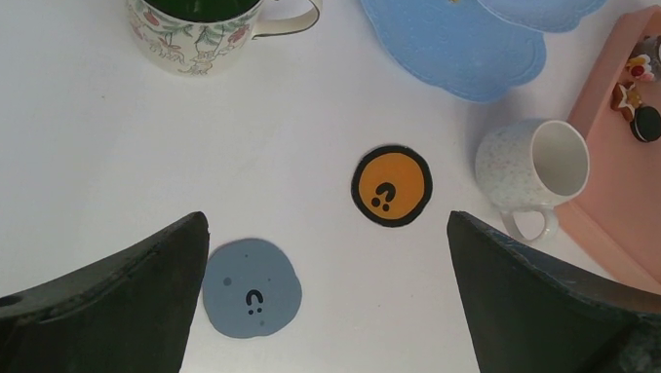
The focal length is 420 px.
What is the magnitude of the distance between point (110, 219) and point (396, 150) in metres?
0.269

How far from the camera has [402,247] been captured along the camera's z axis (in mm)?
423

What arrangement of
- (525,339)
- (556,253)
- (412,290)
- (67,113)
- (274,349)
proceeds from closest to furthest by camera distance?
(525,339) < (67,113) < (274,349) < (412,290) < (556,253)

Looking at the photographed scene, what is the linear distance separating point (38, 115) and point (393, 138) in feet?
1.025

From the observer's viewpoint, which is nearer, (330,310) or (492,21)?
(330,310)

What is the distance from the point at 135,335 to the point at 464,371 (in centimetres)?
41.5

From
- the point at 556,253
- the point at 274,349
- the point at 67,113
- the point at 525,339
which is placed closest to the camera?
the point at 525,339

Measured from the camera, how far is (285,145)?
0.391 m

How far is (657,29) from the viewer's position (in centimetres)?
55.5

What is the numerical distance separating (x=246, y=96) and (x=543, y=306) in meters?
0.339

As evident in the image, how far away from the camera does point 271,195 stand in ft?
1.255

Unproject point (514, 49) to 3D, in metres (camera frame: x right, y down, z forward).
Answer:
(0.219, -0.164, 0.489)

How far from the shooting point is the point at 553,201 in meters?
0.389

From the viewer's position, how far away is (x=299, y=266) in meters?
0.385

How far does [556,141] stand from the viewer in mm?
415

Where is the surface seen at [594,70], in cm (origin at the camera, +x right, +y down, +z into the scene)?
(34.8, -15.3, 54.1)

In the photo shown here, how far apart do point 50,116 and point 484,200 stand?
420mm

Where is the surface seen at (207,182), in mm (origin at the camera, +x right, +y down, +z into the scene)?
(-107, -4, 364)

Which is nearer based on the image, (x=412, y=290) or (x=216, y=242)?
(x=216, y=242)

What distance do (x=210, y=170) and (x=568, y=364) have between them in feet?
1.080

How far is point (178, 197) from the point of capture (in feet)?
1.164

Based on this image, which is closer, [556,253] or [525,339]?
[525,339]

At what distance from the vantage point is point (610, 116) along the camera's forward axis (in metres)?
0.524
